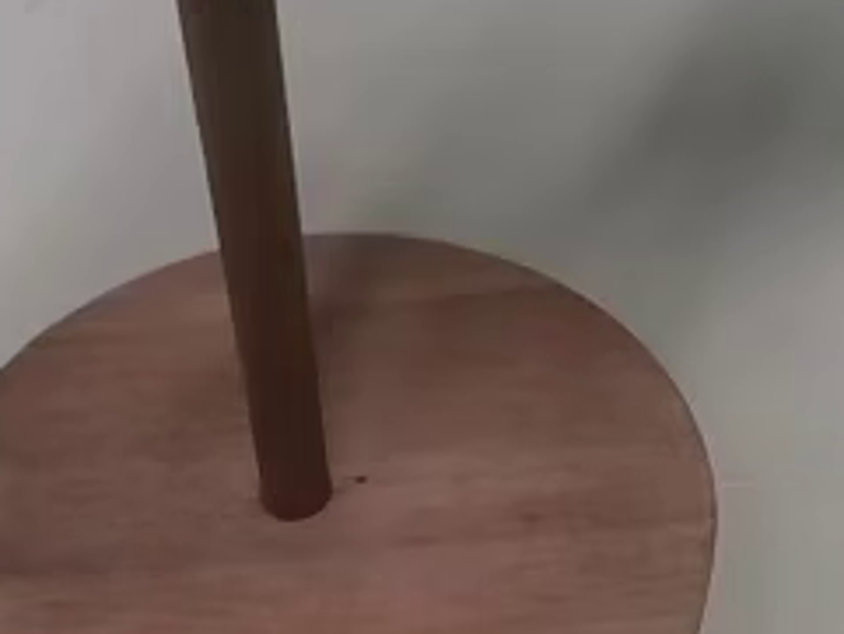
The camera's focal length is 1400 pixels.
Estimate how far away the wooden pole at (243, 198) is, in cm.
18.3
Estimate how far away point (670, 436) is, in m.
0.236
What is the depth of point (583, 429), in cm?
23.9
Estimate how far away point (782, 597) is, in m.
0.224
